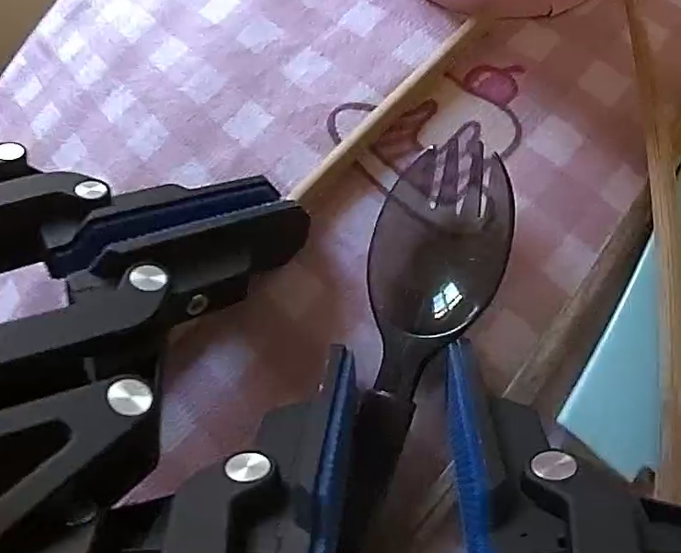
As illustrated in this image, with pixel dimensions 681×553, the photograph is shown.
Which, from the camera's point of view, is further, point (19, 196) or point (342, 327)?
point (342, 327)

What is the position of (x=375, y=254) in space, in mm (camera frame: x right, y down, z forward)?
(8, -5, 138)

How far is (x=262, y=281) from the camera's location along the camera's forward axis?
14.5cm

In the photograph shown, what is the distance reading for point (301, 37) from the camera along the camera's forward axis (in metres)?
0.166

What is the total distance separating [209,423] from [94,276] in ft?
0.164

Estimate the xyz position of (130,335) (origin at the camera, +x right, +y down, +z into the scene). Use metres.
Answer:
(-0.037, 0.011, 0.096)

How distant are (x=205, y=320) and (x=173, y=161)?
51 millimetres

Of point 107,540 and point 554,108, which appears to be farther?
point 554,108

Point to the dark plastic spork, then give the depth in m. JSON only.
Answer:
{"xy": [443, 250], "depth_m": 0.134}

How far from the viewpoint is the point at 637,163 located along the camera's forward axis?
12.8 centimetres

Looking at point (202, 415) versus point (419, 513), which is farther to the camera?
point (202, 415)

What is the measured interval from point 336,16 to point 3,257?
4.75 inches

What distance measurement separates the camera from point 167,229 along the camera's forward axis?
12.5cm

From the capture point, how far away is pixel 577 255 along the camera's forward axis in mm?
125

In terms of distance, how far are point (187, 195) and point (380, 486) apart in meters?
0.079

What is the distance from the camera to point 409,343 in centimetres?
12.8

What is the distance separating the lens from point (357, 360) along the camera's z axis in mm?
133

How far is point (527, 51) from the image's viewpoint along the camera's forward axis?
5.71 inches
